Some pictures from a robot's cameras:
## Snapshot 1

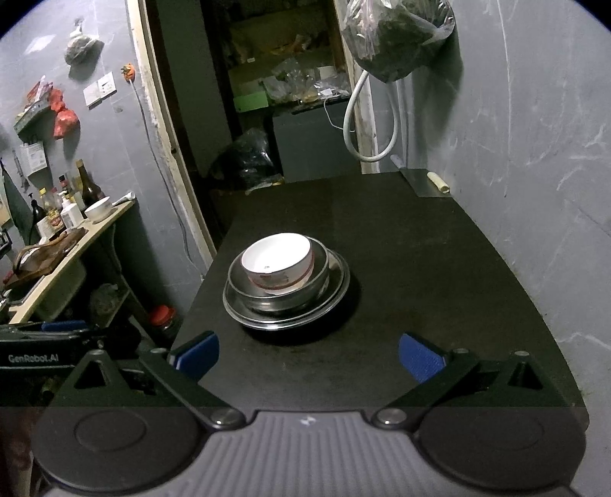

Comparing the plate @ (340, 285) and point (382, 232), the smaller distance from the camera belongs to the plate @ (340, 285).
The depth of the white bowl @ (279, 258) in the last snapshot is 33 cm.
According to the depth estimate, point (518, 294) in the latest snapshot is 30 cm from the camera.
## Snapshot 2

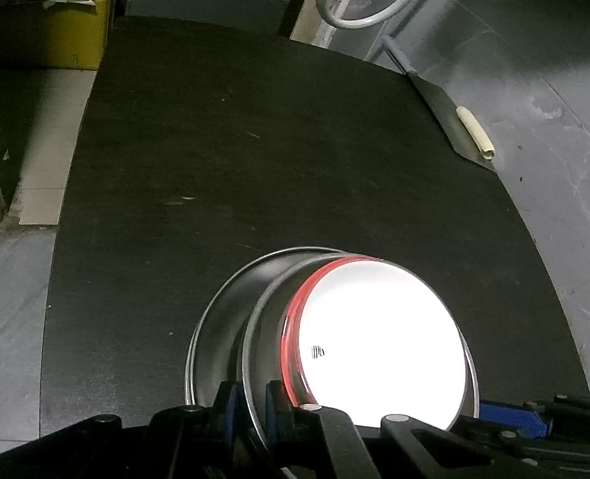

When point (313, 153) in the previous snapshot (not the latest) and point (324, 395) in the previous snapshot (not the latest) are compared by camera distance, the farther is point (313, 153) in the previous snapshot (not the latest).
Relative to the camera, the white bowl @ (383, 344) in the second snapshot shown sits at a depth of 18 cm.
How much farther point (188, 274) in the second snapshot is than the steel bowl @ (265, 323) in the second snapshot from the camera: 7 cm.
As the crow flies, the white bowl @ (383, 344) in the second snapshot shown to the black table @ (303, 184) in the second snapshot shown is 17 cm.
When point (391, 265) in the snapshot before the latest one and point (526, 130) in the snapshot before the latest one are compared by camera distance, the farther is point (391, 265) in the snapshot before the latest one.
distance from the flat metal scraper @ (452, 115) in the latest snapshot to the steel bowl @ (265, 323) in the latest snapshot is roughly 48 cm
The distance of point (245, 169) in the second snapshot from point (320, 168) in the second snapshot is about 7 cm.
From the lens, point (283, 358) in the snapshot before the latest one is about 30 cm away.
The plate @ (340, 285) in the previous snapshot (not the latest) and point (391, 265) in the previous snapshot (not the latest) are 11 cm apart.
